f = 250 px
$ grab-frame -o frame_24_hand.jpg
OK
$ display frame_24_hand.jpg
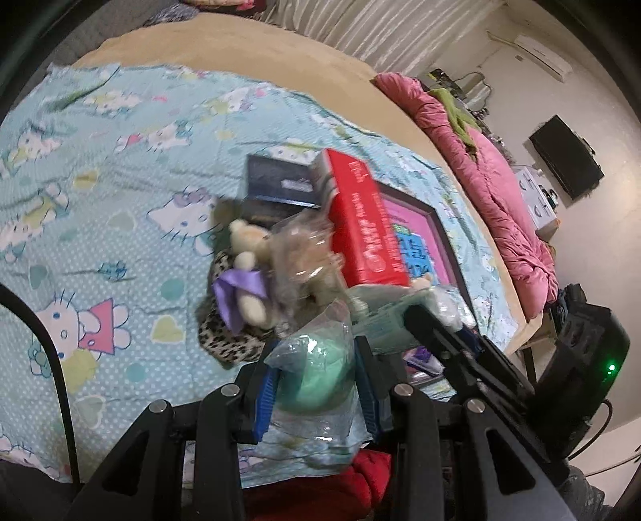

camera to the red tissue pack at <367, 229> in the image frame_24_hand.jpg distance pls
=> 22.2 centimetres, roughly.
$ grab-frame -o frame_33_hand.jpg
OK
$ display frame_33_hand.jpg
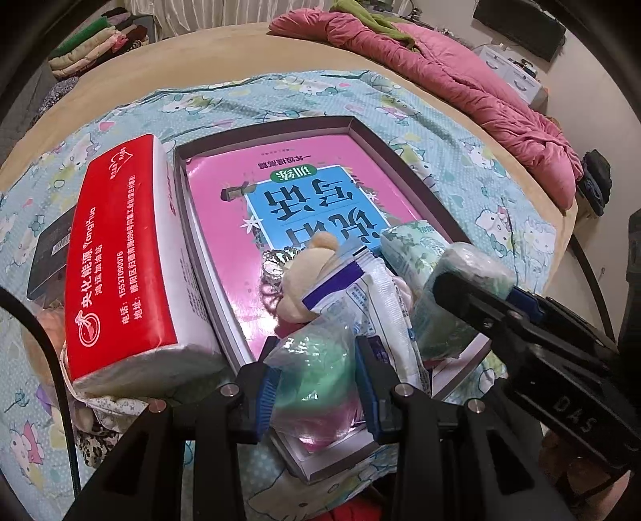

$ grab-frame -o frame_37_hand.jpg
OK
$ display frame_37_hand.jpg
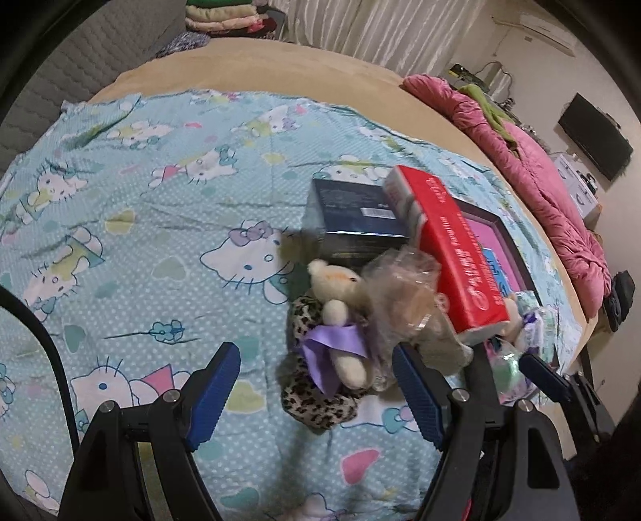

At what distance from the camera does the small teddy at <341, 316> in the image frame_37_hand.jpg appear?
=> That's 16.4 centimetres.
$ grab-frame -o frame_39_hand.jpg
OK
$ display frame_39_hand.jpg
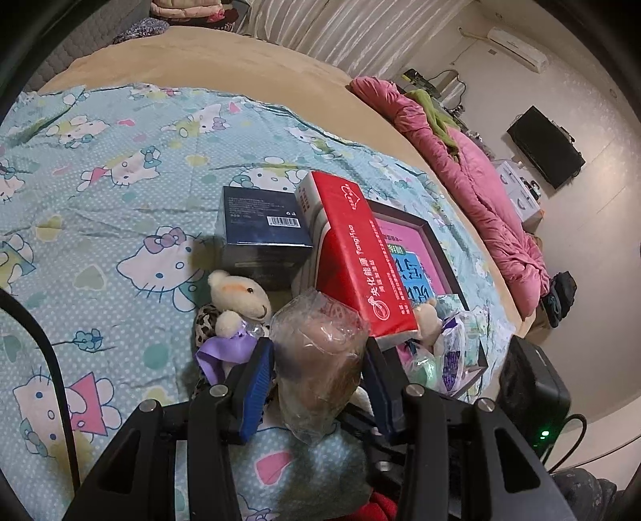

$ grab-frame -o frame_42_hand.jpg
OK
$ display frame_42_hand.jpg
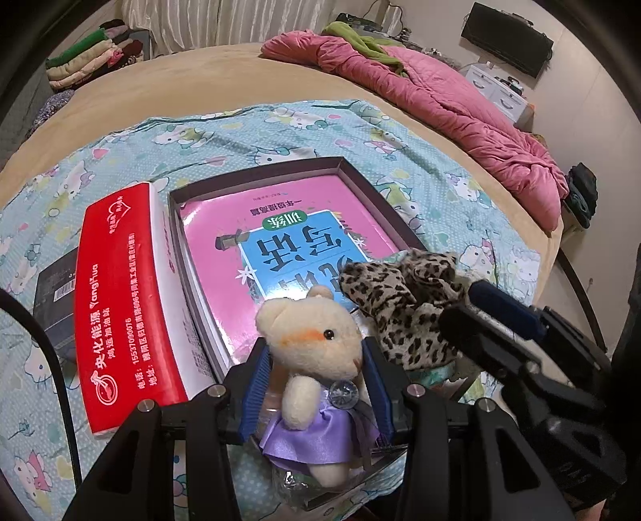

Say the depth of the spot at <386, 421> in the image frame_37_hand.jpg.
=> Close to 17.5 centimetres.
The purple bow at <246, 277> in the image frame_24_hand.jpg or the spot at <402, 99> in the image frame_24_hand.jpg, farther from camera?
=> The more distant is the spot at <402, 99> in the image frame_24_hand.jpg.
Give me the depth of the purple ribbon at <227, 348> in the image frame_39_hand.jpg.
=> Somewhere near 15.1 centimetres.
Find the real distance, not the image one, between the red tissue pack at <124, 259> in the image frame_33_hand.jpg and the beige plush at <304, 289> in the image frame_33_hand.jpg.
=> Around 10.1 centimetres, point to point.
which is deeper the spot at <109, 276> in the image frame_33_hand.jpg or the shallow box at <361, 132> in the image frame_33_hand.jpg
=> The shallow box at <361, 132> in the image frame_33_hand.jpg is the farther one.
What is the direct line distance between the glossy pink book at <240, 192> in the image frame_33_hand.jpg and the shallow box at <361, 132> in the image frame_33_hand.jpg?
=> The distance is about 17.7 centimetres.
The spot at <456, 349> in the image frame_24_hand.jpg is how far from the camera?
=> Maybe 12.6 centimetres.
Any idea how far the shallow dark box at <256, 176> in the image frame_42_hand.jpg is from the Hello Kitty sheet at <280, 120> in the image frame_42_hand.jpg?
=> Just about 22.7 centimetres.
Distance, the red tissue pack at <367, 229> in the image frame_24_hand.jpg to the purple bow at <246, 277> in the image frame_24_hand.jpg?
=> About 11.6 centimetres, straight-line.
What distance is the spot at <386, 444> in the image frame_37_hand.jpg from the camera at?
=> Its depth is about 16.4 centimetres.
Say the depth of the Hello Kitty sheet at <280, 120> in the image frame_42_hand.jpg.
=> About 39.4 centimetres.
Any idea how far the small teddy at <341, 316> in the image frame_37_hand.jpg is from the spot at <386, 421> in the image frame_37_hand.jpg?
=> Somewhere around 10.2 centimetres.
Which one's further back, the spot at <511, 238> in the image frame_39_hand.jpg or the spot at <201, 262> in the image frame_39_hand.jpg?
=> The spot at <511, 238> in the image frame_39_hand.jpg sits farther back.
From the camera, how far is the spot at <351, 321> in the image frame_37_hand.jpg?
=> About 16.6 centimetres from the camera.
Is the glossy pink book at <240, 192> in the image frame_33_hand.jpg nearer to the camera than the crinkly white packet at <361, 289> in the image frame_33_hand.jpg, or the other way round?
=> The crinkly white packet is closest.
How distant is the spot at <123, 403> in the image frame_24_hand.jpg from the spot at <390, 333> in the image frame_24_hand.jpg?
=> I'd say 21.3 centimetres.
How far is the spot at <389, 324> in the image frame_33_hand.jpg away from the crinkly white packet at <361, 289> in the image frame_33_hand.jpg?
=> About 2.4 centimetres, straight-line.
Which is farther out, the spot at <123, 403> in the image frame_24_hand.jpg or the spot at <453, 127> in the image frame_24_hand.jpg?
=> The spot at <453, 127> in the image frame_24_hand.jpg is farther.
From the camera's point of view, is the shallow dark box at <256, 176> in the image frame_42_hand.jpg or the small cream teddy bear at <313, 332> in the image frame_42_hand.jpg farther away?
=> The shallow dark box, it's more distant.
